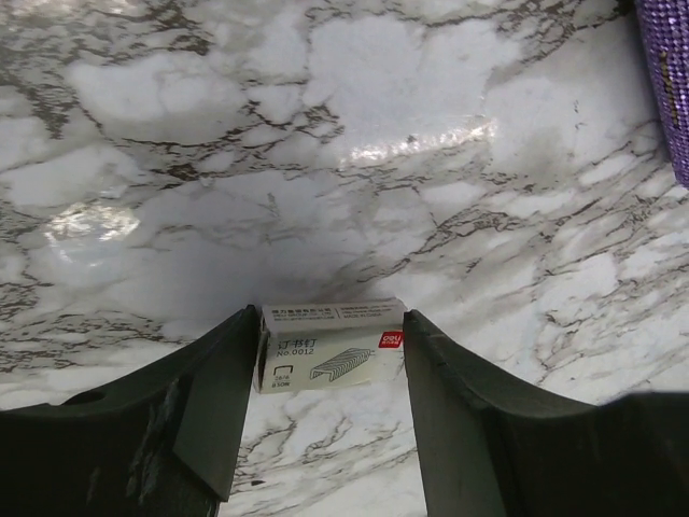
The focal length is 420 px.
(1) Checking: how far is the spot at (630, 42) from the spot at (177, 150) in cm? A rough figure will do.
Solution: 15
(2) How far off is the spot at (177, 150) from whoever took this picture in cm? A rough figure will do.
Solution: 12
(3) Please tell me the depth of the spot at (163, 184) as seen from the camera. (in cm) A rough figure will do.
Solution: 12
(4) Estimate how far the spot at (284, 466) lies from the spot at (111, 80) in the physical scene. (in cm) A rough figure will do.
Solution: 18
